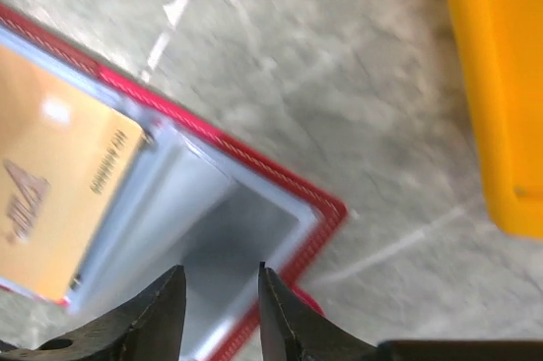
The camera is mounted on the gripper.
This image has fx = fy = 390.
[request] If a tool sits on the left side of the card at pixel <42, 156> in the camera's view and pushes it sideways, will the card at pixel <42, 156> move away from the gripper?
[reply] no
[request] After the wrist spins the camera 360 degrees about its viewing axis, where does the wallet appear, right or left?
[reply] left
